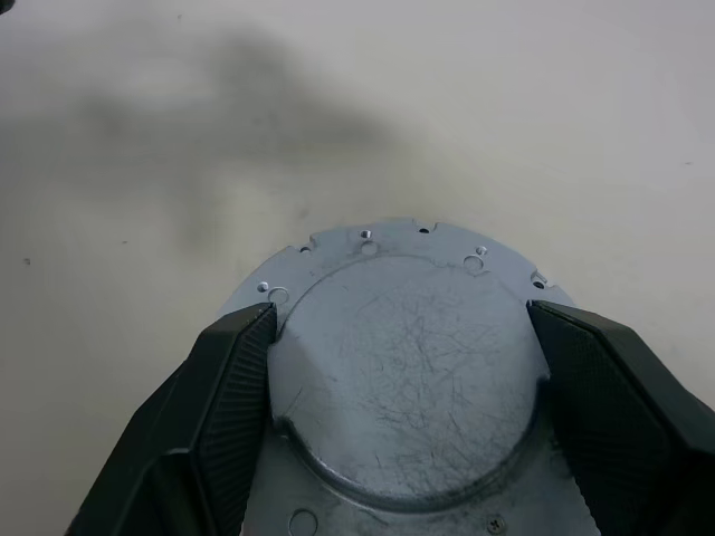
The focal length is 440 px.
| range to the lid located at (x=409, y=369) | 8.9 cm. |
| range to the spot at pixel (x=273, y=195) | 16.2 cm. |
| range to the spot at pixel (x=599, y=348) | 7.1 cm. |
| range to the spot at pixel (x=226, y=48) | 21.9 cm. |
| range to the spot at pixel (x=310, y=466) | 8.2 cm. |
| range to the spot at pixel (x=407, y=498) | 7.6 cm. |
